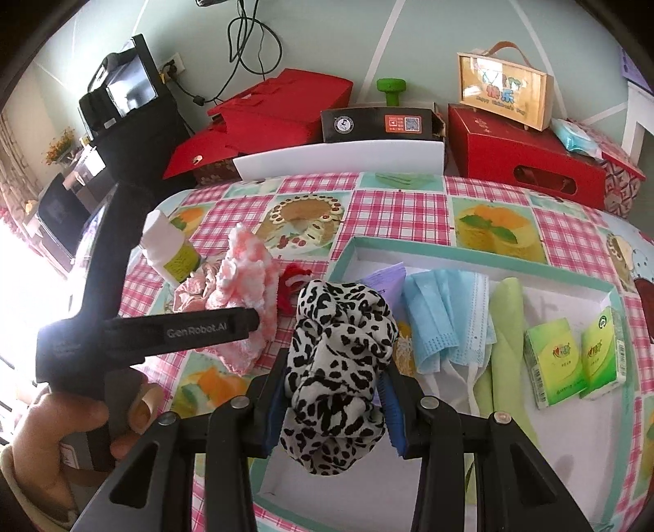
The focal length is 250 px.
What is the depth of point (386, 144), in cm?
34.1
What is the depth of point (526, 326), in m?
0.164
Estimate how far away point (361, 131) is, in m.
0.342
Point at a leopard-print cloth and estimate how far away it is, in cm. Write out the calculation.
Position in the image: (346, 331)
Endpoints: (287, 371), (376, 384)
Size in pixels = √((376 − 287)² + (384 − 371)²) = 90 px
True size ≈ 3.7 cm
Depth = focal length × true size ÷ size in pixels = 250 × 3.7 ÷ 90 = 10.3 cm
